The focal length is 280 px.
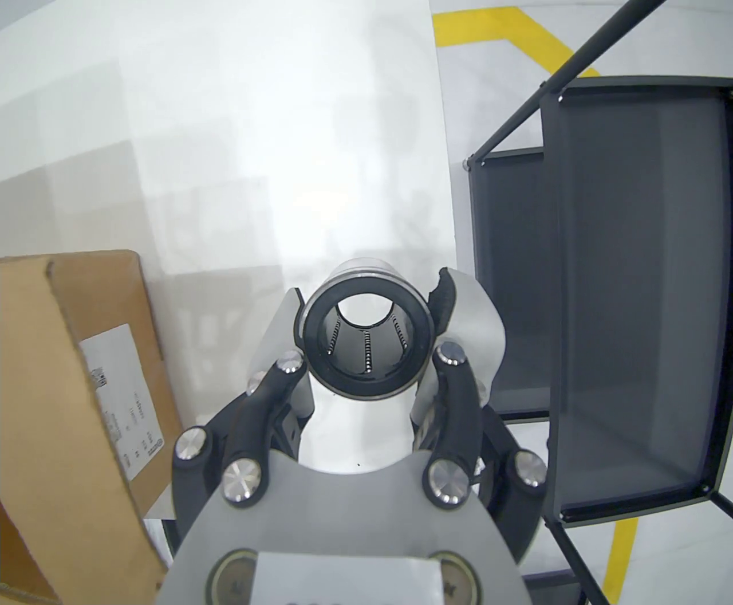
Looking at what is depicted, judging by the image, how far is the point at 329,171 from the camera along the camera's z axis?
0.773ft

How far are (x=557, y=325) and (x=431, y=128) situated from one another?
1.376ft

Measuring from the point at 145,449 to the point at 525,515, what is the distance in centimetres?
31.2

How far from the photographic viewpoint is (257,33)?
21.6 centimetres

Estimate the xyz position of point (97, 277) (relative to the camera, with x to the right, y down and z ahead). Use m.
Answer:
(-0.215, -0.013, 0.216)

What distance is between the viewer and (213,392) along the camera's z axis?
0.934 feet

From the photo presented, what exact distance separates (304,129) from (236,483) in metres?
0.251

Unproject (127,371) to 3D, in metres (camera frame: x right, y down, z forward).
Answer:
(-0.205, 0.070, 0.236)

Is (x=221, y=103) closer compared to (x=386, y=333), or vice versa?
(x=386, y=333)

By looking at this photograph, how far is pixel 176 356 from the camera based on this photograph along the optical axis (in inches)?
10.99

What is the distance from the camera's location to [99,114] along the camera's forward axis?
235mm

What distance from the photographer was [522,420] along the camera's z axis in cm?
85.0

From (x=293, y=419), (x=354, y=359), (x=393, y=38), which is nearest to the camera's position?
(x=293, y=419)

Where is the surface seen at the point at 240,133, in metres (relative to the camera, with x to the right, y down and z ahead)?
(-0.102, -0.139, 0.233)

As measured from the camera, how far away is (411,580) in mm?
42

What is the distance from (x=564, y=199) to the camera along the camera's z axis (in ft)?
1.392

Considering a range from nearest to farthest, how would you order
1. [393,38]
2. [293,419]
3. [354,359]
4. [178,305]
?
[293,419] < [354,359] < [393,38] < [178,305]

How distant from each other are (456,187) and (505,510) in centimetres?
90.7

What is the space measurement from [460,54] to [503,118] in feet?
0.756

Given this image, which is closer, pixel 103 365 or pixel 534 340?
pixel 103 365

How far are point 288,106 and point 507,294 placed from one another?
78.8cm

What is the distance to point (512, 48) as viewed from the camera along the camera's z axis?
2.476 ft

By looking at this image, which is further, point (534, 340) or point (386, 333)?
point (534, 340)
